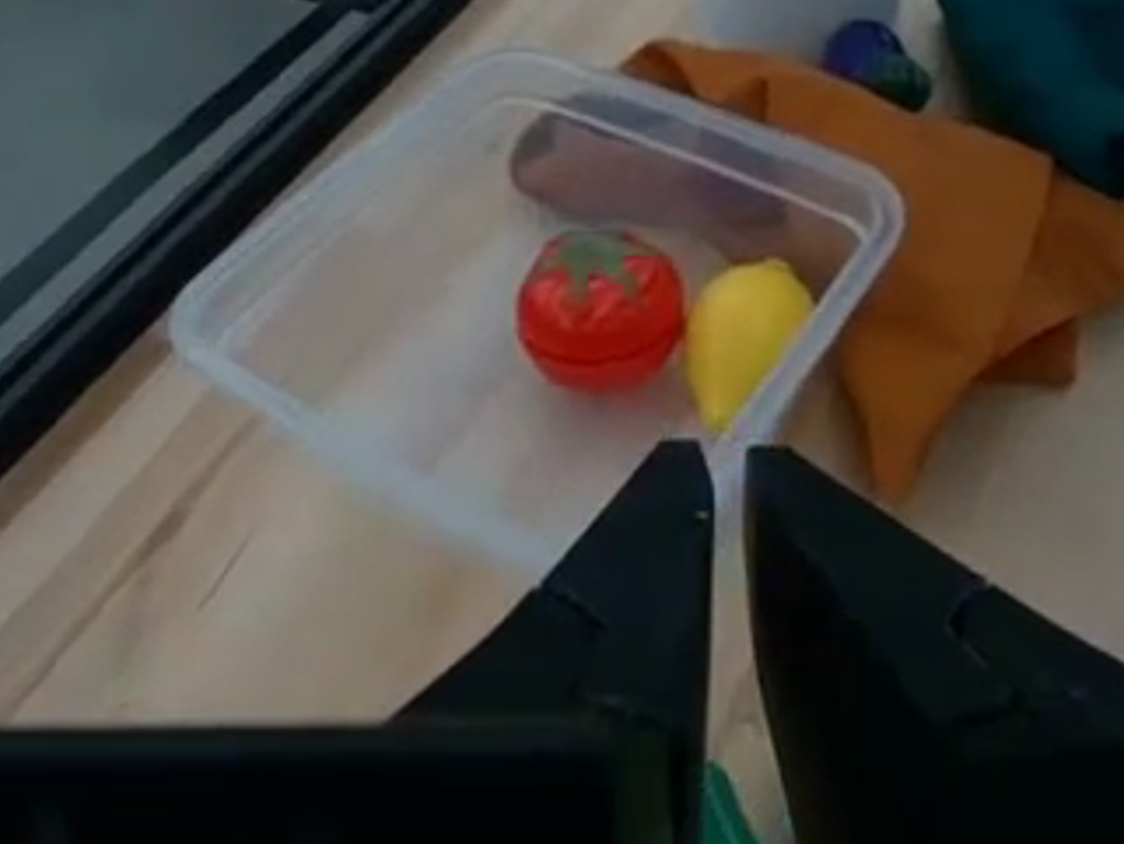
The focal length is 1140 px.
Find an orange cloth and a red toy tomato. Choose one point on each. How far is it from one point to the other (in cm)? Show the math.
Orange cloth: pixel (1024, 250), depth ≈ 35.3 cm
Red toy tomato: pixel (604, 292), depth ≈ 34.9 cm
Offset in the image plane ≈ 13.2 cm
Depth offset = 35.3 − 34.9 = 0.4 cm
Total distance = √(offset in the image plane² + depth offset²) = √(13.2² + 0.4²) = 13.2 cm
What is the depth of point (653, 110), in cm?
38.5
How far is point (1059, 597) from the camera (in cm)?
32.5
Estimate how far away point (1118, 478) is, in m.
0.351
